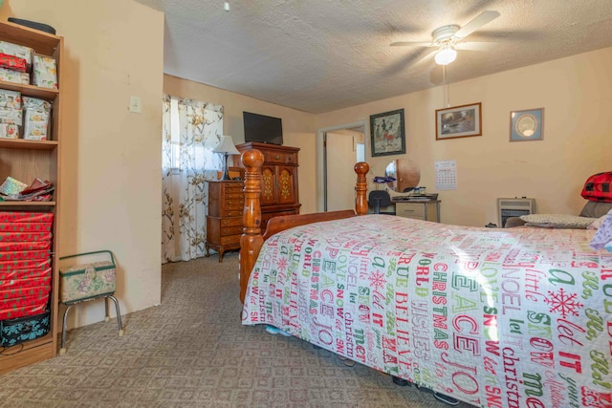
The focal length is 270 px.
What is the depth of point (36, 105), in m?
1.54
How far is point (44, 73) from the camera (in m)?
1.52
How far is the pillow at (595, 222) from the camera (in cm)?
173.4
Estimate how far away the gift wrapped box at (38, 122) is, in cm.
152.3
